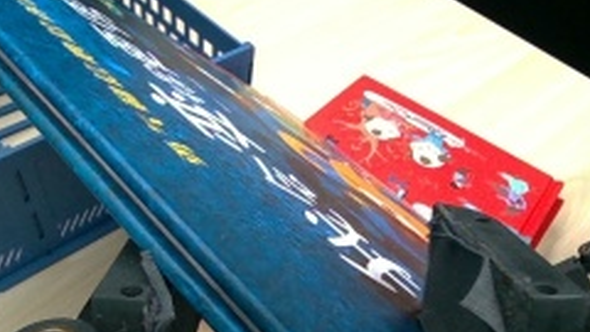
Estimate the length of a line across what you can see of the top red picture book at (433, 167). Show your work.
True span ≈ 17.8 cm
Endpoints: (323, 107), (545, 228)
Span in the image = √((545 − 323)² + (228 − 107)²) = 253 px
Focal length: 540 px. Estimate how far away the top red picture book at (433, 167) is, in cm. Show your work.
Depth = focal length × true span / span in the image = 540 × 17.8 / 253 = 38.0 cm
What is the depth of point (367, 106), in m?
0.412
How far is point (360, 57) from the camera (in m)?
0.509
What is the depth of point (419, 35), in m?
0.541
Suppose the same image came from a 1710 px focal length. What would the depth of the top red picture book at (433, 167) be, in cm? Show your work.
Depth = focal length × true span / span in the image = 1710 × 17.8 / 253 = 120.3 cm
